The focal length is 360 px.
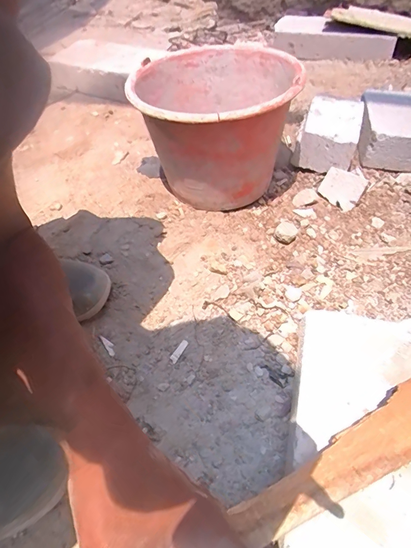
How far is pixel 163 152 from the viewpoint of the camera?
59.9 cm

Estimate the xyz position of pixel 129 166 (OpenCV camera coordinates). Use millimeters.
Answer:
(-160, -228, 769)

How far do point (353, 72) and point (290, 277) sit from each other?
2.612 ft

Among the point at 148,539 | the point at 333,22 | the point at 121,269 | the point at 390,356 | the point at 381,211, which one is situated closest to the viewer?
the point at 148,539

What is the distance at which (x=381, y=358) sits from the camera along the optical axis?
0.399 meters

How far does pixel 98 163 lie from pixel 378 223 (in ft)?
1.861

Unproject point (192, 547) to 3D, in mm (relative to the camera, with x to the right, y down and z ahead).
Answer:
(-7, 138, 184)

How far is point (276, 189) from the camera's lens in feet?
2.259

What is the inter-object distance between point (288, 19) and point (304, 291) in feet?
3.365

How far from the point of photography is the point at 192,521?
185 mm

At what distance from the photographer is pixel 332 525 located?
305 mm

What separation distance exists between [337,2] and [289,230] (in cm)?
101.4

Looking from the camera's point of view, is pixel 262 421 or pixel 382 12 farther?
pixel 382 12

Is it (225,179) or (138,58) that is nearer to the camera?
(225,179)

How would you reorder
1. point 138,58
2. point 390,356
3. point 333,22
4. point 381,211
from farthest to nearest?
1. point 333,22
2. point 138,58
3. point 381,211
4. point 390,356

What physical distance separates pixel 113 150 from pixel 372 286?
602mm

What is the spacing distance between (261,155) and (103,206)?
306mm

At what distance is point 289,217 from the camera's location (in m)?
0.648

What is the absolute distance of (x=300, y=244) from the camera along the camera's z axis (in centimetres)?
60.3

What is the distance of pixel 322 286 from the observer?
1.816 ft

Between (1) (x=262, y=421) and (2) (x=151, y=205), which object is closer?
(1) (x=262, y=421)

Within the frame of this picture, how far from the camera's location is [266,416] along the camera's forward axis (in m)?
0.432

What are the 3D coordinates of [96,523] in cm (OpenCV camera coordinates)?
(-5.4, 12.3, 17.9)
